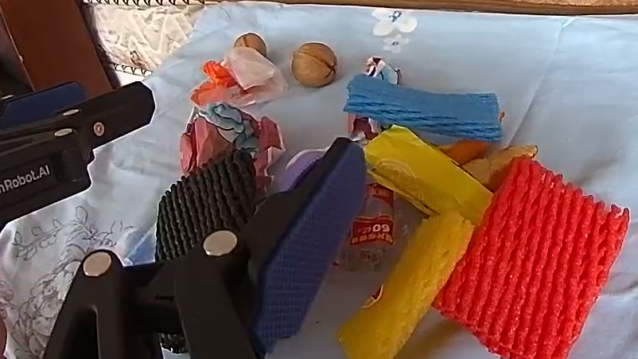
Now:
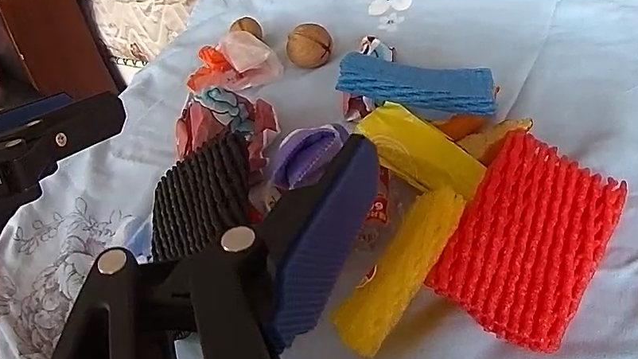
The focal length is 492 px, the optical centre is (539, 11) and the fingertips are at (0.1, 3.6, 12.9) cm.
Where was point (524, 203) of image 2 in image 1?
[530, 228]
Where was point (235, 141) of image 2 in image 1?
[241, 158]
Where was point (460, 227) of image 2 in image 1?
[468, 251]
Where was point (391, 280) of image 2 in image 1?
[399, 301]
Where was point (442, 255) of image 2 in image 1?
[450, 279]
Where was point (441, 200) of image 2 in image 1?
[448, 224]
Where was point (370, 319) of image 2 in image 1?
[378, 339]
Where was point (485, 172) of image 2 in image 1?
[492, 197]
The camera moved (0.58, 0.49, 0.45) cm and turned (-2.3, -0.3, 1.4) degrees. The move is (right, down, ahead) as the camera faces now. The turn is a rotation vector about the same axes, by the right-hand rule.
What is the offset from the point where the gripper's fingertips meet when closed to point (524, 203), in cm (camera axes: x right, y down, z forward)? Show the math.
In image 1: (530, 228)
Lens distortion: noticeable, but triangulation still works here
Corrected for the turn = (530, 228) rotated by (2.3, 0.3, -1.4) degrees = (538, 205)
Disparity in x = 538 - 524 = 14 px
Pixels from centre = 538 - 539 = -1 px
Depth = (focal length · move right - pixels from centre · move ahead) / disparity = (492 · 0.58 - (-1) · 0.45) / 14 = (285.36 - (-0.45)) / 14 = 285.81 / 14 = 20.4 cm
Right of the camera ≈ -0.6 cm
Down from the camera ≈ 8.4 cm
Offset = (right, down, depth) - fingertips = (-0.6, 8.4, 20.4) - (0.1, 3.6, 12.9) = (-0.7, 4.8, 7.5) cm
Between the fingers? no
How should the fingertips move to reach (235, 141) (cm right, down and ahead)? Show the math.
In image 1: (241, 158)
Lens distortion: too large to triangulate
Estimated depth ≈ 20.7 cm
Right of the camera ≈ -15.3 cm
Down from the camera ≈ 6.6 cm
Offset = (right, down, depth) - fingertips = (-15.3, 6.6, 20.7) - (0.1, 3.6, 12.9) = (-15.4, 3.0, 7.8) cm
Between the fingers? no
